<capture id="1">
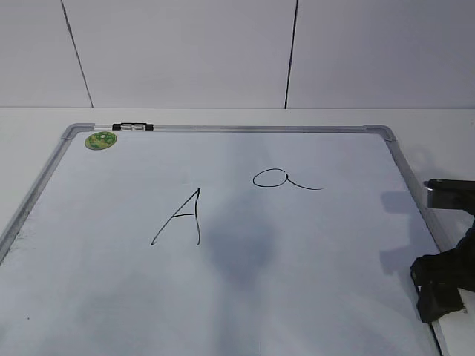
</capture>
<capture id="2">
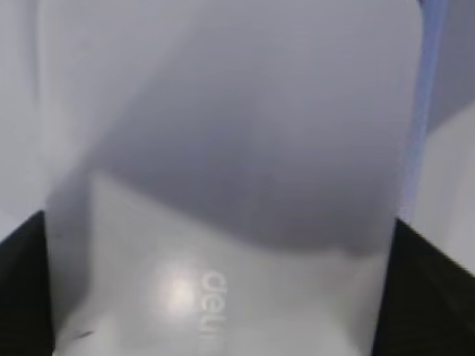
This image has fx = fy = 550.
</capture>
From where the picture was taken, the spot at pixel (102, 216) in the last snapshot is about 10 cm away.
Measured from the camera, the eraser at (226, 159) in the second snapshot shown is 9 cm away.
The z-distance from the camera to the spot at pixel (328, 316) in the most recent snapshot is 10 cm.
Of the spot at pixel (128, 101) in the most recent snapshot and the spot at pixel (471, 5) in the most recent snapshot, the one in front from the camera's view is the spot at pixel (128, 101) in the most recent snapshot.
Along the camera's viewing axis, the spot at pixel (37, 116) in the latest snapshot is 13 cm out.
